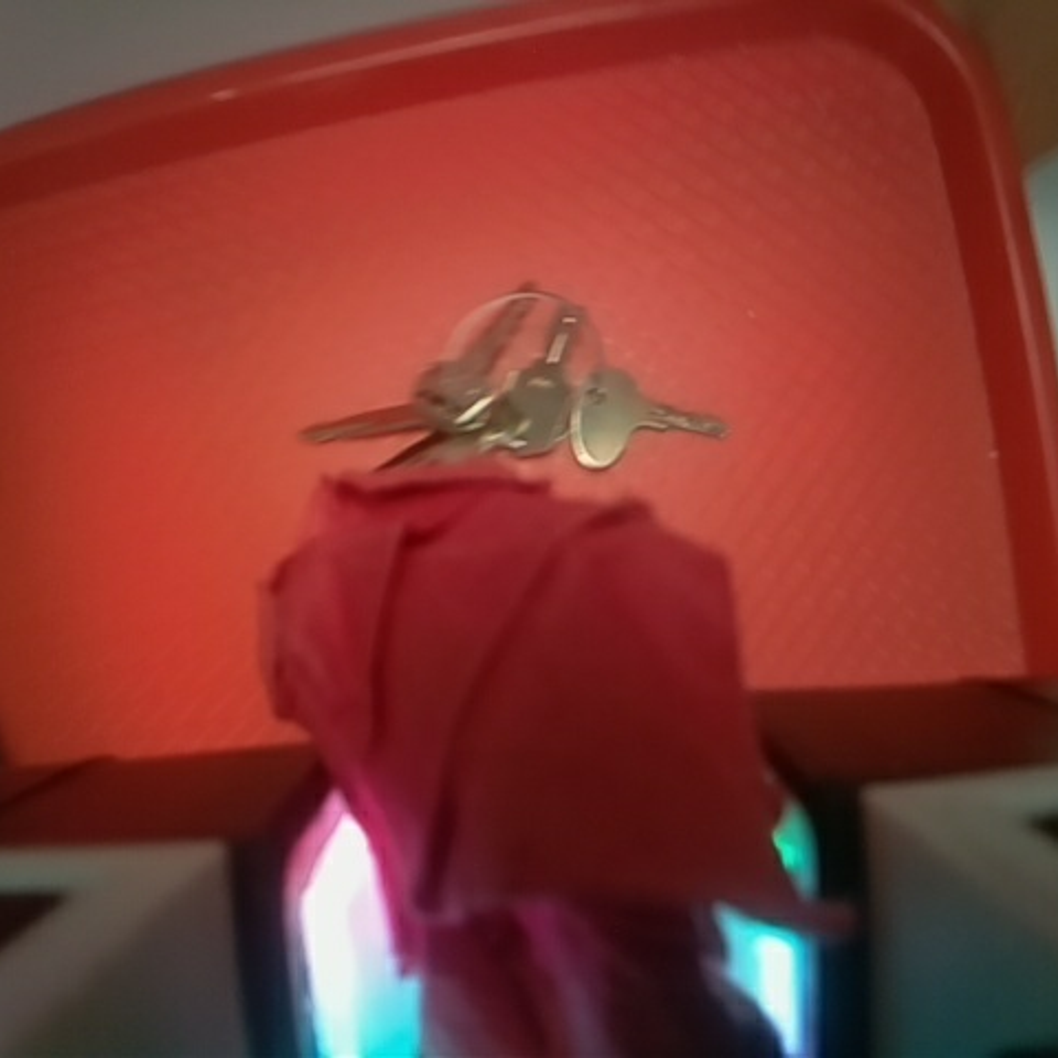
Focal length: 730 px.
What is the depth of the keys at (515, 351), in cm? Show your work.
True size ~ 5.4 cm
Edge pixels: (512, 454), (518, 289)
Size in the image = sqrt((518 - 512)**2 + (454 - 289)**2) = 165 px
Distance from the camera = focal length * true size / size in the image = 730 * 5.4 / 165 = 23.9 cm
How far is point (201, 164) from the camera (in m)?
0.233
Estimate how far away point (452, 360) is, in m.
0.239
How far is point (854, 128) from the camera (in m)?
0.235
